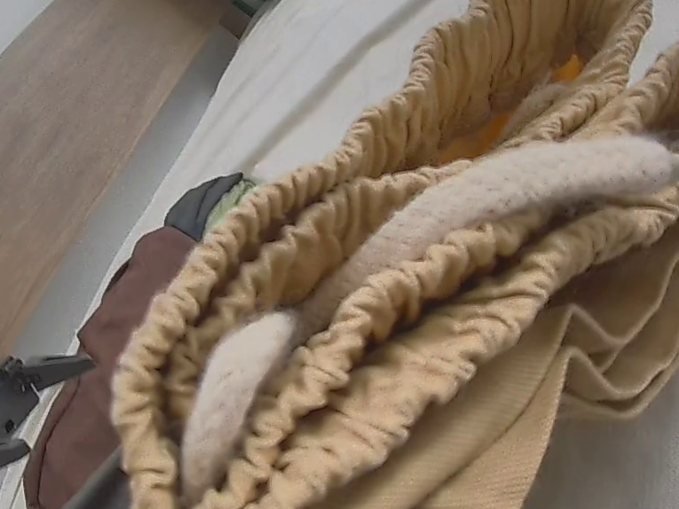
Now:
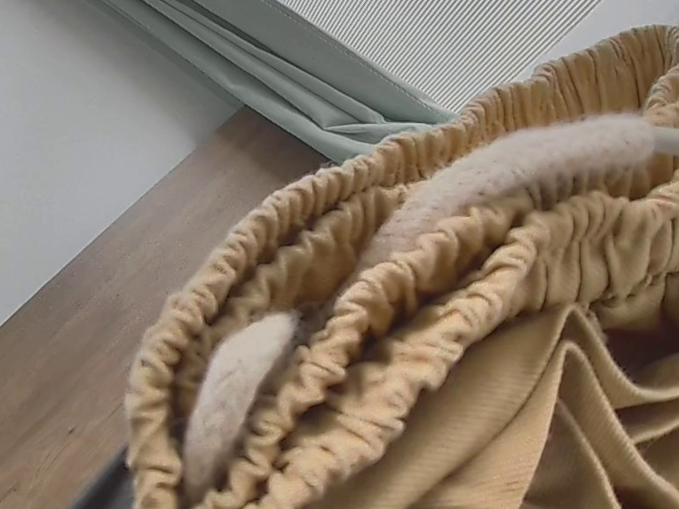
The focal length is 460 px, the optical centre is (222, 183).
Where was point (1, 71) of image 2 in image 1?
out of view
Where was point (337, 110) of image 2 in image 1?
out of view
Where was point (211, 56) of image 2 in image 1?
out of view
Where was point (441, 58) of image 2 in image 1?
out of view
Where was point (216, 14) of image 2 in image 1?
out of view
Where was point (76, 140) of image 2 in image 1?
out of view
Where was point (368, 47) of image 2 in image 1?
out of view
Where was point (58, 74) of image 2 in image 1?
out of view
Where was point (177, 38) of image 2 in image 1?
out of view
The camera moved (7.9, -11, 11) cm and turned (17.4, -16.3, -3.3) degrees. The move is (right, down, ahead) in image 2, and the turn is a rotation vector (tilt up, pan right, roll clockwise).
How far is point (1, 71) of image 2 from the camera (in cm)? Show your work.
In image 1: out of view, so can't triangulate
Estimated depth ≈ 123.9 cm
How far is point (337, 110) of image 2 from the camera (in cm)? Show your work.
In image 1: out of view, so can't triangulate
Estimated depth ≈ 115.5 cm
